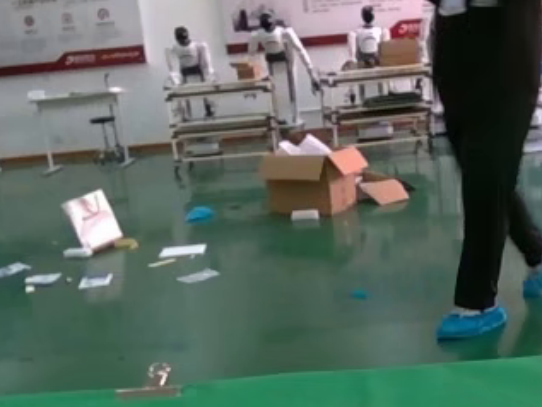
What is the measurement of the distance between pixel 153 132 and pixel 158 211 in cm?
159.7

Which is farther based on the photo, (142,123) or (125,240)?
(142,123)

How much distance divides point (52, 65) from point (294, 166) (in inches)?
119.56

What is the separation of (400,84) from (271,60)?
1.186m

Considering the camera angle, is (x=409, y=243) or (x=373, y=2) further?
(x=373, y=2)

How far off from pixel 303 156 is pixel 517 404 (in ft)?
11.840

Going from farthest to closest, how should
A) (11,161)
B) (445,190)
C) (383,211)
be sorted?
1. (11,161)
2. (445,190)
3. (383,211)

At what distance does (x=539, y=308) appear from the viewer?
262.3 cm

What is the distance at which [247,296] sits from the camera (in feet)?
10.150

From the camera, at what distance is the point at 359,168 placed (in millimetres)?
4348

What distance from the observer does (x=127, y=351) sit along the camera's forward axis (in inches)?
104.38

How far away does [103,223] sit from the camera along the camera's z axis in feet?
13.439

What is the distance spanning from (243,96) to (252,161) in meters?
0.600

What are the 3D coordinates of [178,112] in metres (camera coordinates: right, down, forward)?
(-0.801, -0.796, 6.106)

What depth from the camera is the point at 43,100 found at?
6.279 metres

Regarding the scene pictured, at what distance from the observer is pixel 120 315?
3033 millimetres

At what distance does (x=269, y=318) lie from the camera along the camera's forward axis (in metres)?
2.807

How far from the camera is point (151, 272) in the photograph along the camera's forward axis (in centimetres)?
359.4

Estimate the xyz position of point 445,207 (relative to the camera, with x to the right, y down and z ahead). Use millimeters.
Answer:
(1128, 28, 4264)

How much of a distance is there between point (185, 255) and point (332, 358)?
5.307 ft

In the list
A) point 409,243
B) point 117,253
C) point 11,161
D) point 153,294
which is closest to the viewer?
point 153,294

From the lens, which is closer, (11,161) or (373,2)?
(373,2)

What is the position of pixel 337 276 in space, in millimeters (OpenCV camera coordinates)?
(325, 353, 3220)
